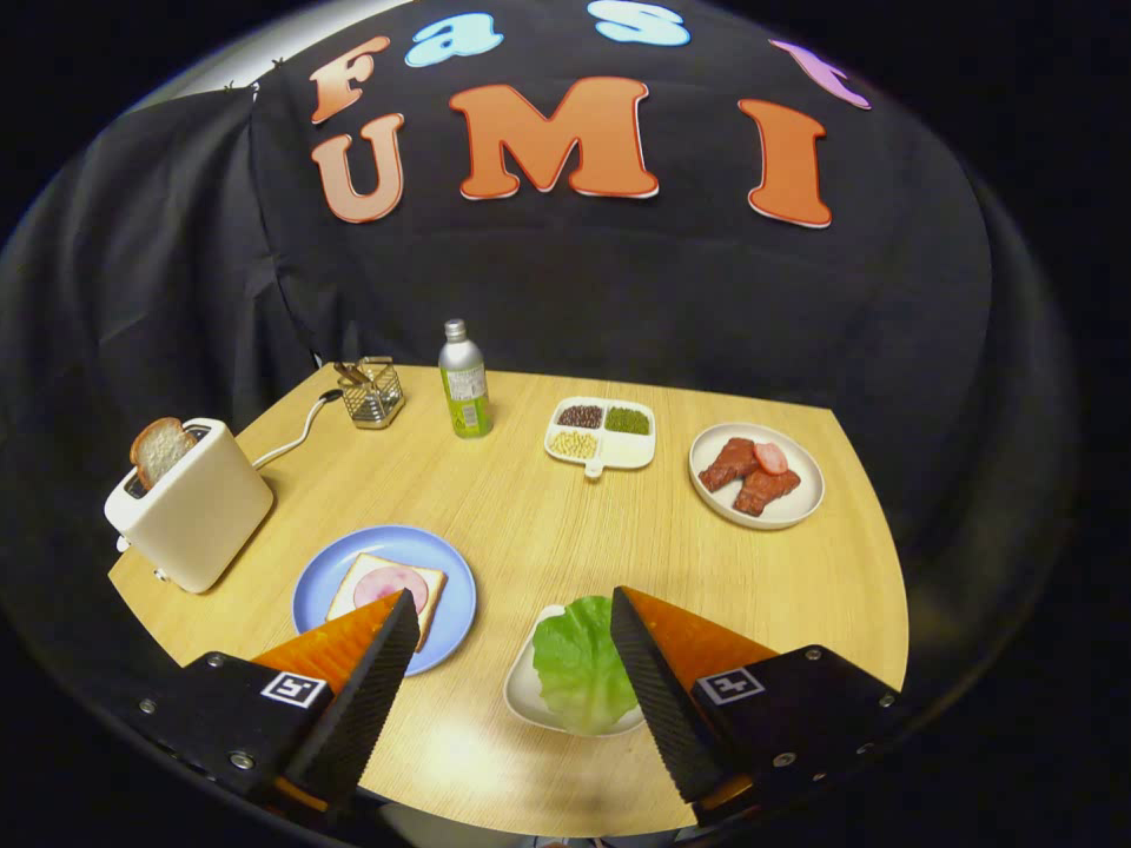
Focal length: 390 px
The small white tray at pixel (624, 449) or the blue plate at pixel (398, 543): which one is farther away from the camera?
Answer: The small white tray.
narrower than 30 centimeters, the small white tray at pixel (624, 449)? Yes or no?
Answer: Yes.
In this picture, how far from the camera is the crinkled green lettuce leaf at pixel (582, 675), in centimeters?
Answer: Roughly 26.5 centimeters.
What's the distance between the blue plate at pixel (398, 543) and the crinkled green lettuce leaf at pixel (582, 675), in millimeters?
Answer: Roughly 260 millimeters.
